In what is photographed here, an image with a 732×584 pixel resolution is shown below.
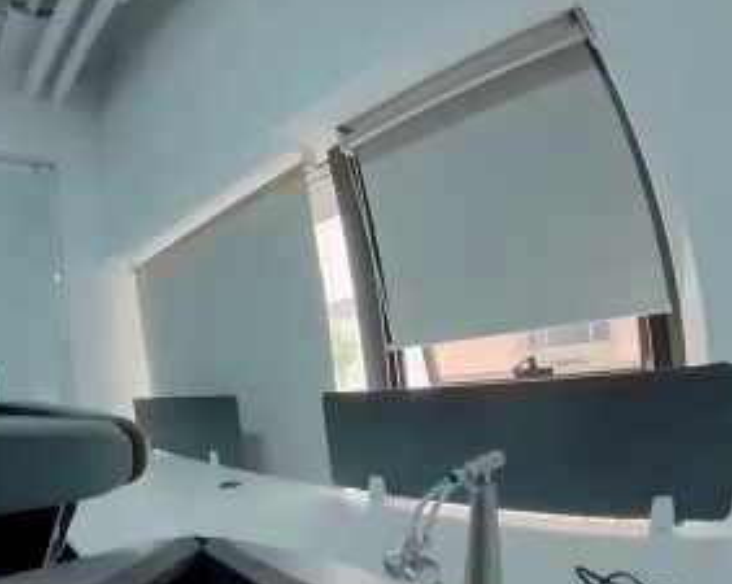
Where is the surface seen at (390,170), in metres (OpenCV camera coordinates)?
(0.081, -0.356, 1.197)

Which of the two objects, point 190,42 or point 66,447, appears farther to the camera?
point 190,42

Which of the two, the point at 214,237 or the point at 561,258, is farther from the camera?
the point at 214,237

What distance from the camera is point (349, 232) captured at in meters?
1.256

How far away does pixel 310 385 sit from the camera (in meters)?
1.224

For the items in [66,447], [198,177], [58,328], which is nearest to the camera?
[66,447]

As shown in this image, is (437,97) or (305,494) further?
(437,97)

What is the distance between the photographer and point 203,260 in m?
1.551

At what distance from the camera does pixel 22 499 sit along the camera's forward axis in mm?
76

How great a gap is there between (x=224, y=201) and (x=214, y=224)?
4.80 inches

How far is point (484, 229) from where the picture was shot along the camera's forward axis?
3.479ft

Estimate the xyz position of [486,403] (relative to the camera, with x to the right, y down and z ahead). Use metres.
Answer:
(0.234, 0.202, 0.754)

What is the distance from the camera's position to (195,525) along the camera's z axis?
2.313ft

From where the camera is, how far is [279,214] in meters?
1.340

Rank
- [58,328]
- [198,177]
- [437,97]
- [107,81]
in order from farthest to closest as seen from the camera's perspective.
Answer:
1. [107,81]
2. [58,328]
3. [198,177]
4. [437,97]

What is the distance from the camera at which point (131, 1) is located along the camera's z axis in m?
1.702

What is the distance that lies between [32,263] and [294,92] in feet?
4.986

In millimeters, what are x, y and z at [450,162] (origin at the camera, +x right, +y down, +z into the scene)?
(234, -346, 1107)

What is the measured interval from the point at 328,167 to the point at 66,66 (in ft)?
5.174

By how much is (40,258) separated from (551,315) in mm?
2115

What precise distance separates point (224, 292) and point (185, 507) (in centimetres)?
86.7

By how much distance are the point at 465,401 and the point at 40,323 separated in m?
1.870

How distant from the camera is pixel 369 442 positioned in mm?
883
